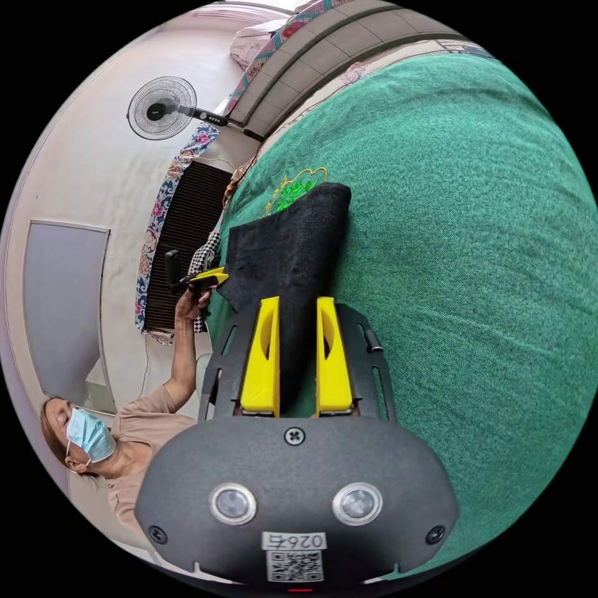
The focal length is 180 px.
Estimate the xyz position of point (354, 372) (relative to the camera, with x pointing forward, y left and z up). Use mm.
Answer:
(71, -23, -30)

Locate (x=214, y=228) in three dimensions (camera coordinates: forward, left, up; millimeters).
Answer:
(1104, 614, 525)

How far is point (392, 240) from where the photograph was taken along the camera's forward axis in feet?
0.40

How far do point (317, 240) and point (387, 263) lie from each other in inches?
2.41

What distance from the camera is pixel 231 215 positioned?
82.4 centimetres

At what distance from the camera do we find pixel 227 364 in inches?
2.91

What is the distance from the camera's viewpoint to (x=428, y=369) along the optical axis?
0.298 feet

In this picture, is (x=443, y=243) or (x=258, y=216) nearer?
(x=443, y=243)

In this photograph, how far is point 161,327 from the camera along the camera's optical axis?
110.3 centimetres

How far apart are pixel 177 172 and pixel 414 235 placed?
1.51m

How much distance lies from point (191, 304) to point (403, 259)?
47.1 cm

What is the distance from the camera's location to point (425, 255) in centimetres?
10.1

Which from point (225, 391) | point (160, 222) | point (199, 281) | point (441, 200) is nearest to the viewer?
point (225, 391)

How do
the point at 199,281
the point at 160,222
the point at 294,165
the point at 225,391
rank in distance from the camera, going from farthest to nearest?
1. the point at 160,222
2. the point at 199,281
3. the point at 294,165
4. the point at 225,391

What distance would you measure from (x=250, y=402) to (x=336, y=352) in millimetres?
44

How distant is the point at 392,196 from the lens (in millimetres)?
123

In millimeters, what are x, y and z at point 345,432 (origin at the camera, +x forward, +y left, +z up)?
(44, -14, -40)

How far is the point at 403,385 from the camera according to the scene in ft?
0.34

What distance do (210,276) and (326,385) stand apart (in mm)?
388

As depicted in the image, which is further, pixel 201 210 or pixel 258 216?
pixel 201 210

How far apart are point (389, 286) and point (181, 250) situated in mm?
1378

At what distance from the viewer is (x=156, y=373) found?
1082 millimetres

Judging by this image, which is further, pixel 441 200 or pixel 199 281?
pixel 199 281
